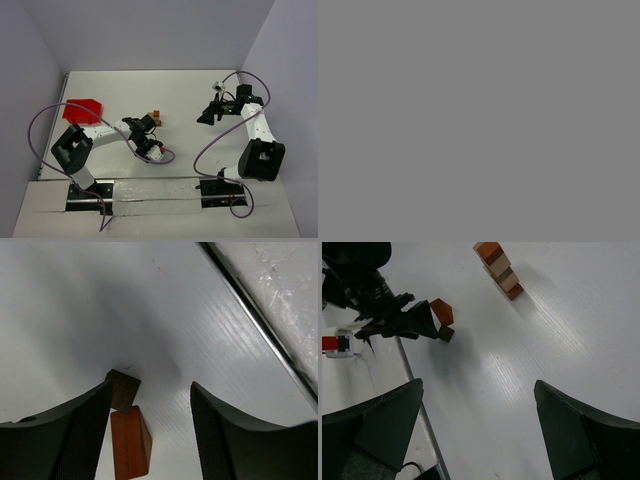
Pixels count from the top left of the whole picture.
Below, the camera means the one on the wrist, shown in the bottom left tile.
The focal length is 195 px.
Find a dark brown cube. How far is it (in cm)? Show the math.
Position in the image: (123, 390)
Endpoints: (112, 408), (125, 374)
Size in pixels = sqrt((125 - 112)^2 + (408 - 374)^2) = 36 px
Actual size ≈ 3.2 cm
Depth = focal length * actual size / size in pixels = 195 * 3.2 / 36 = 17.3 cm
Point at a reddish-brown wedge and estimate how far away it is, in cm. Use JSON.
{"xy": [130, 443], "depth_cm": 17.1}
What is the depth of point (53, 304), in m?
0.17
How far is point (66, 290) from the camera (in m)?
0.16
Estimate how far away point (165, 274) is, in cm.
15.6
